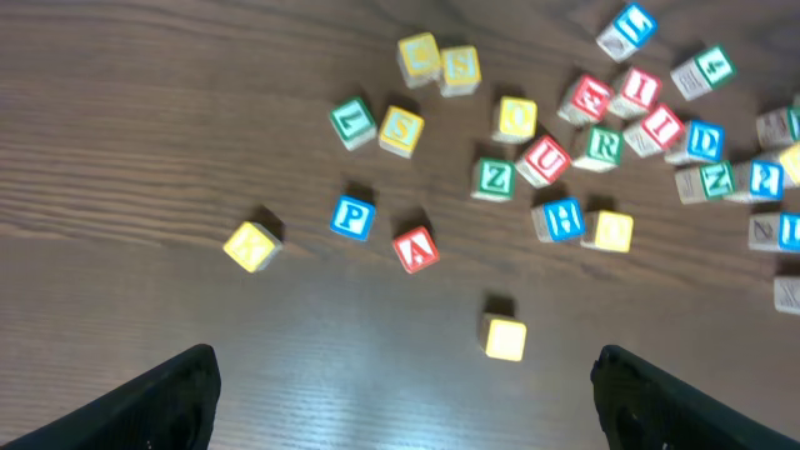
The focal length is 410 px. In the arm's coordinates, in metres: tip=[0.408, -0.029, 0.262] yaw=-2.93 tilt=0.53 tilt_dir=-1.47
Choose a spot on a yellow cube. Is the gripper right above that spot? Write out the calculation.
Yellow cube: at (504, 329)
Where the gripper would land: (381, 284)
Gap right in the picture ≈ 0.101 m
Gap up in the picture ≈ -0.034 m
Picture right, in the arm's axes = (cos(yaw), sin(yaw)) = (cos(-2.93), sin(-2.93)) = (-0.978, -0.210)
Picture up, in the arm's axes = (-sin(yaw), cos(yaw)) = (0.210, -0.978)
Move = gap right · picture right + gap up · picture up = 0.101 · (-0.978, -0.210) + (-0.034) · (0.210, -0.978) = (-0.106, 0.012) m
Goal = tip + move = (0.408, -0.029) + (-0.106, 0.012) = (0.302, -0.017) m
Length of the move = √((-0.106)² + 0.012²) = 0.107 m
Lined up (within 0.02 m)? 0.107 ≥ 0.02, so no
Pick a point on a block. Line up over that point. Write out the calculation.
Block: at (251, 245)
Where the gripper would land: (381, 284)
Gap right in the picture ≈ -0.106 m
Gap up in the picture ≈ 0.033 m
Picture right, in the arm's axes = (cos(yaw), sin(yaw)) = (cos(-2.93), sin(-2.93)) = (-0.978, -0.210)
Picture up, in the arm's axes = (-sin(yaw), cos(yaw)) = (0.210, -0.978)
Move = gap right · picture right + gap up · picture up = -0.106 · (-0.978, -0.210) + 0.033 · (0.210, -0.978) = (0.111, -0.010) m
Goal = tip + move = (0.408, -0.029) + (0.111, -0.010) = (0.519, -0.039) m
Length of the move = √(0.111² + (-0.010)²) = 0.111 m
Lined up before the move (within 0.02 m)? 0.111 ≥ 0.02, so no
